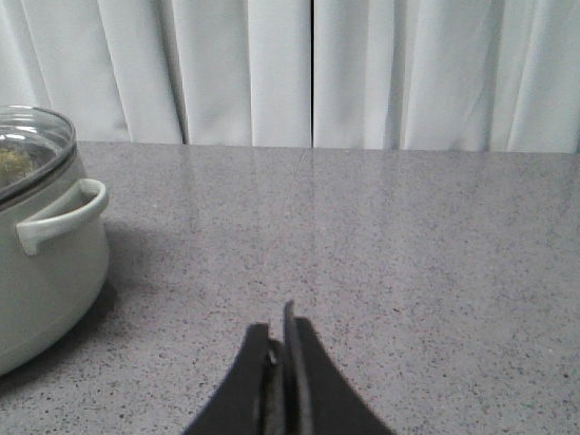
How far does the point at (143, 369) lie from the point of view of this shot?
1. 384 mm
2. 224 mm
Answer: 1. 384 mm
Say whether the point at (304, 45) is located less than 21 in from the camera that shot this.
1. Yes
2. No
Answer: 2. No
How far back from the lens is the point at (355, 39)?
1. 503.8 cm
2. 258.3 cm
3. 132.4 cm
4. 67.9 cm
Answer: 4. 67.9 cm
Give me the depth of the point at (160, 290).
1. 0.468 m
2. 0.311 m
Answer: 1. 0.468 m
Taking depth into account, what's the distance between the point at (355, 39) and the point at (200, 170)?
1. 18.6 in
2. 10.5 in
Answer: 2. 10.5 in
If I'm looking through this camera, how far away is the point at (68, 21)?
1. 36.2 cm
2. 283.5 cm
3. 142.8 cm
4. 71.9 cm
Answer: 4. 71.9 cm
